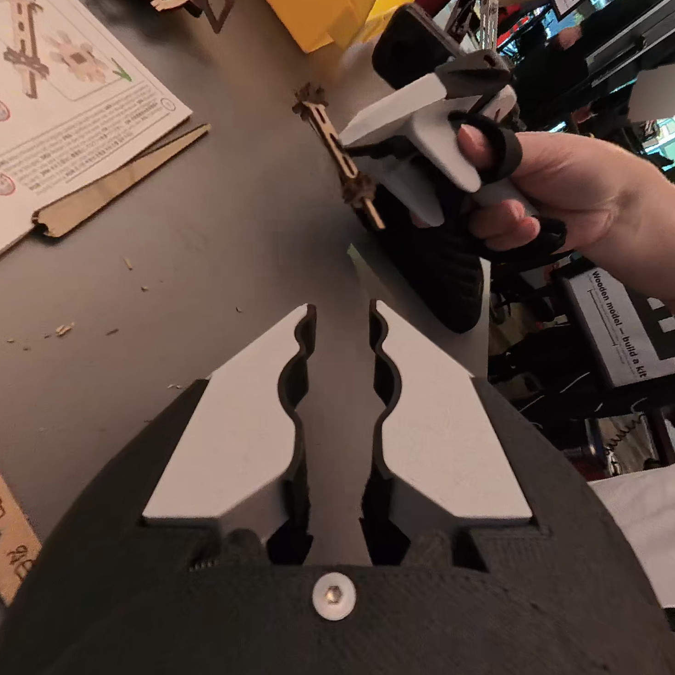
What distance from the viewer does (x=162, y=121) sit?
169 millimetres

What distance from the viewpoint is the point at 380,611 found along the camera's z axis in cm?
4.8

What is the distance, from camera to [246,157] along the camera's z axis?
0.20 metres

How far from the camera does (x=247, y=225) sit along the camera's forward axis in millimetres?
187

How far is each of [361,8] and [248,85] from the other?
104 millimetres

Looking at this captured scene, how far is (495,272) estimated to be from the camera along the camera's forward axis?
1.46 metres

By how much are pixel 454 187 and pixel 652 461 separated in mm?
2844

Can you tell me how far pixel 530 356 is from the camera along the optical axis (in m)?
0.73

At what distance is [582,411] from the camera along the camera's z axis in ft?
5.48

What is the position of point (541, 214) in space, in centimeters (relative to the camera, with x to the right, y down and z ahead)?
(13.5, -8.2, 24.2)

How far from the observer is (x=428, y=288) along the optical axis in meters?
0.29

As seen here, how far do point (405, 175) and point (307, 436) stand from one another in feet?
0.49

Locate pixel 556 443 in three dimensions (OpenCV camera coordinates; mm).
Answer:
(1040, 497, 1727)

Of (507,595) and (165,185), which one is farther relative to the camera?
(165,185)

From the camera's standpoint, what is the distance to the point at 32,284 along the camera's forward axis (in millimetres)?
116

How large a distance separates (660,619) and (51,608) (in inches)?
3.36

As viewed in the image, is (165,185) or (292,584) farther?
(165,185)

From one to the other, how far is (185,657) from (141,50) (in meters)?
0.23

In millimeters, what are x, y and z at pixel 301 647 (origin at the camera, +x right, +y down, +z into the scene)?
(-4, 38, 46)

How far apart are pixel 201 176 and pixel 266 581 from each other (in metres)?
0.18
